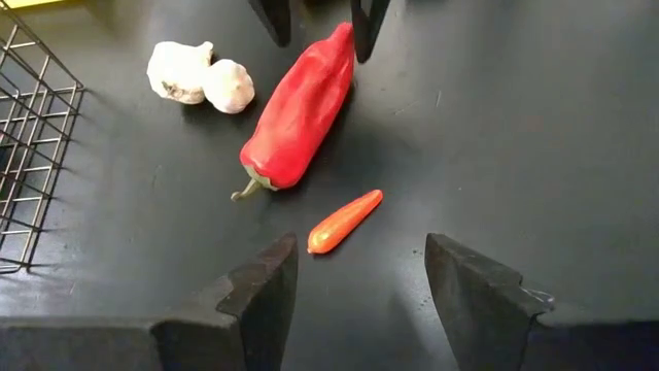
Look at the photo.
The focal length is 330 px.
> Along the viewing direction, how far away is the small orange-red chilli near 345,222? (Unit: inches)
7.7 inches or so.
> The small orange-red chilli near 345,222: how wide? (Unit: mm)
The small orange-red chilli near 345,222: about 15 millimeters.
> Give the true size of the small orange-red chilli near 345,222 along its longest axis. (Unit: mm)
About 57 millimeters.
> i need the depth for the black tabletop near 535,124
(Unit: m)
Depth: 0.215 meters.
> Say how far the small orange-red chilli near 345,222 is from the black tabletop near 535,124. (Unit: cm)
The distance is about 14.0 centimeters.
